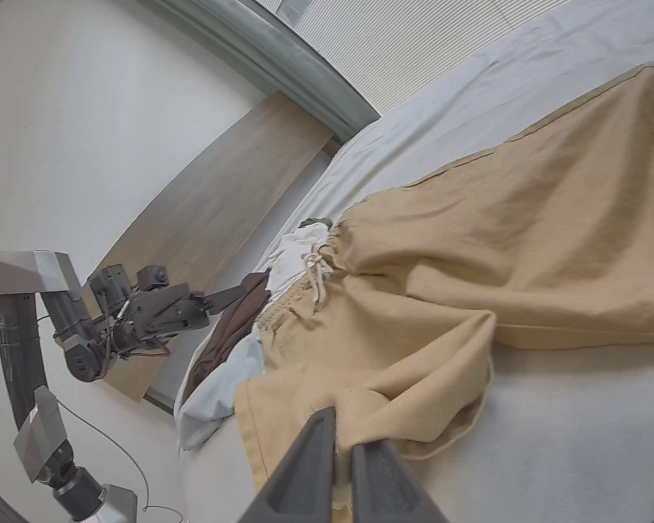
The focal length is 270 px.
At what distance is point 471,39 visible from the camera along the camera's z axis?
78.7 cm

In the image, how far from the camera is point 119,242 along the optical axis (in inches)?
32.82

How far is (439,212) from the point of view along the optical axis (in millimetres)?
238

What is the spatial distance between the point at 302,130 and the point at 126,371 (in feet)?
4.24

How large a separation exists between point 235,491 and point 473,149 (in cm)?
54.4

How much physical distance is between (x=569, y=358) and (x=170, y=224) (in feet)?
3.66

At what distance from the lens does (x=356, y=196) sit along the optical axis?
0.60 meters

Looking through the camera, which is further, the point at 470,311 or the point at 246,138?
the point at 246,138

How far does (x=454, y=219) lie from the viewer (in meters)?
0.20

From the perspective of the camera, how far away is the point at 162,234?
909mm

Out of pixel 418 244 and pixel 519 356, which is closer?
pixel 519 356

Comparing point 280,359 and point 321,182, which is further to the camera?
point 321,182

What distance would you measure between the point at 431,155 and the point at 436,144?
3.4 cm

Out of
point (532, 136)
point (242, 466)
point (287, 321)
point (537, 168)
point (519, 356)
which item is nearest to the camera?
point (519, 356)

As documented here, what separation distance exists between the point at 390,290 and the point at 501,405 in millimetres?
140

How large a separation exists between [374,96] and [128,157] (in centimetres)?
117.3

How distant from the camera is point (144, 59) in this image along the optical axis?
1.00 metres

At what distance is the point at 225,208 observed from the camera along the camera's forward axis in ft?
3.41

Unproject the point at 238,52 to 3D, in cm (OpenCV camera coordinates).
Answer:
(-46.0, -106.9, 112.6)

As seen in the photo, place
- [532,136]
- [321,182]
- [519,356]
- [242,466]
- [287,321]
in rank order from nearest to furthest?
[519,356]
[532,136]
[242,466]
[287,321]
[321,182]

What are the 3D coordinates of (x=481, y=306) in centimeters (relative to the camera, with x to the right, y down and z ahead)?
(9.3, 2.7, 14.4)

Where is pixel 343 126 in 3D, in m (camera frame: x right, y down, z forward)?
(0.080, -0.694, 1.285)

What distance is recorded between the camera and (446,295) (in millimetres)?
169
